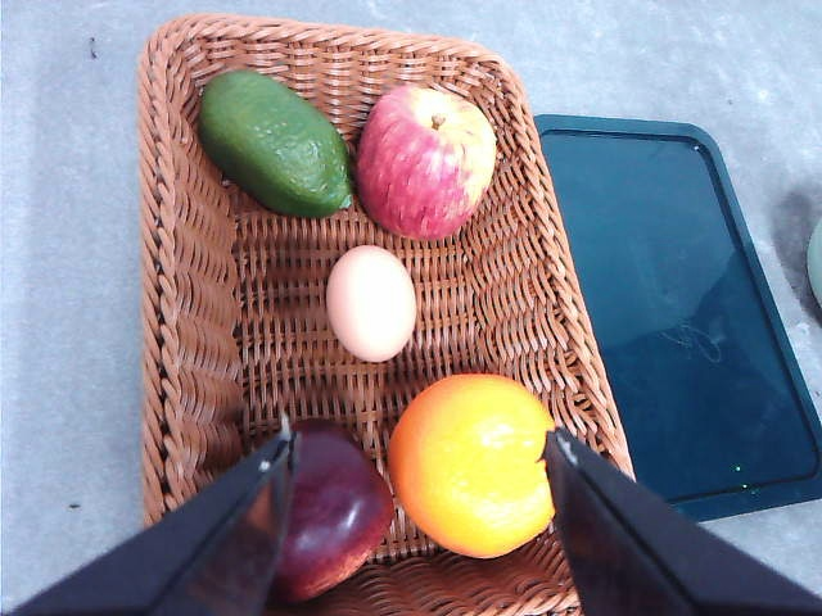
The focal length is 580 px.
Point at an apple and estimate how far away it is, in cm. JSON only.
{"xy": [424, 159], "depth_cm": 27.5}
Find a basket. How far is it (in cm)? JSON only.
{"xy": [194, 322], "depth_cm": 24.9}
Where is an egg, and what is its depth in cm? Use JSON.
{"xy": [370, 304], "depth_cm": 27.2}
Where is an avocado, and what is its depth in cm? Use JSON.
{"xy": [272, 143], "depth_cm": 27.6}
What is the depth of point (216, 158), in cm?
29.2
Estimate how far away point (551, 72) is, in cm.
43.6
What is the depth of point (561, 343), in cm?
28.8
